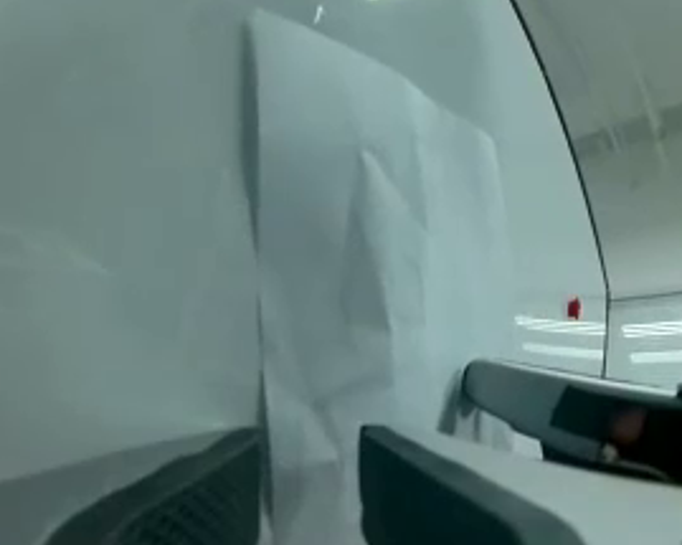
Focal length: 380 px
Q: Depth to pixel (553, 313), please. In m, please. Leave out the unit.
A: 0.367
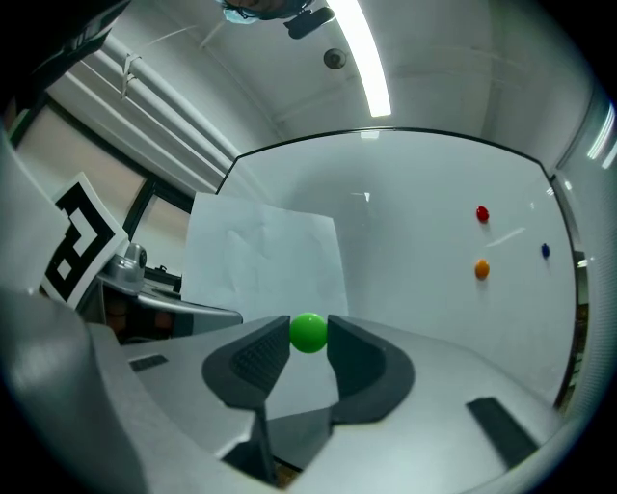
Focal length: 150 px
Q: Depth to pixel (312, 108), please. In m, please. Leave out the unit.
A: 1.458
